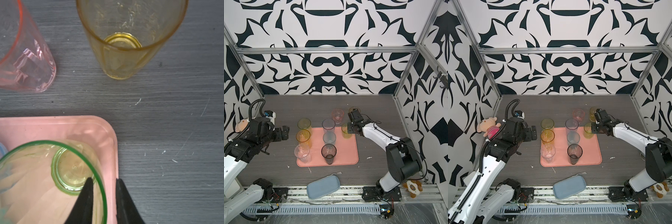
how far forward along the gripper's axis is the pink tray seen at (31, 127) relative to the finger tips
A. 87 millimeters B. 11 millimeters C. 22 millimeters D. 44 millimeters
A

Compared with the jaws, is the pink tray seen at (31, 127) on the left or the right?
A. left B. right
A

